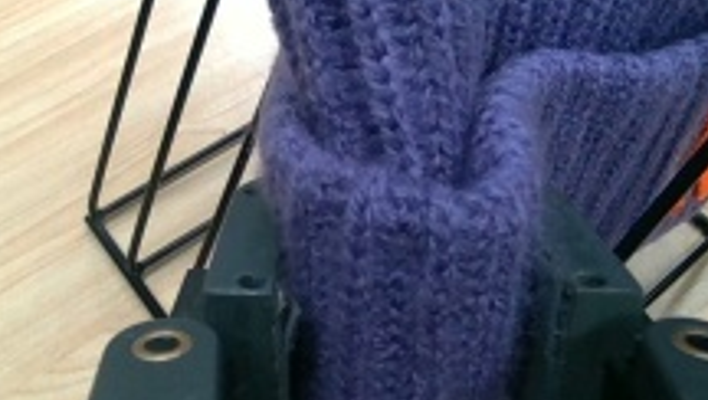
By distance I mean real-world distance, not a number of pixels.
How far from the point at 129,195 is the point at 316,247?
0.726ft

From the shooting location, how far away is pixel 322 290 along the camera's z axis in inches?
2.99

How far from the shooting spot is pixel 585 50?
0.093 metres

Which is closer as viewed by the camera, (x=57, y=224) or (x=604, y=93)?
(x=604, y=93)

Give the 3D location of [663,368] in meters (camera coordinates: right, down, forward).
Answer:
(0.028, 0.015, 0.066)

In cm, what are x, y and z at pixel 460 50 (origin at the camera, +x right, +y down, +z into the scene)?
(1.1, -1.5, 7.3)

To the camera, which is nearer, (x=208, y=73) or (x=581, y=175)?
(x=581, y=175)

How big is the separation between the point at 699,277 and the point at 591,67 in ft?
0.701

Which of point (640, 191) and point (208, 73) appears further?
point (208, 73)

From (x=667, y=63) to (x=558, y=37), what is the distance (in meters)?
0.016

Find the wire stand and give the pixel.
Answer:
[178, 96]

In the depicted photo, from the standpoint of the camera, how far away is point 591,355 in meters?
0.074

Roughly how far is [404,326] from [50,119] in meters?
0.270

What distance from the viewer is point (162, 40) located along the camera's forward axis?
1.093ft

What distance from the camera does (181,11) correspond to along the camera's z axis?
345mm

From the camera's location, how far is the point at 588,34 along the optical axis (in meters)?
0.093

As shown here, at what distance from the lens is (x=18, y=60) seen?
0.322 m

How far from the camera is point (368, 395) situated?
0.079m
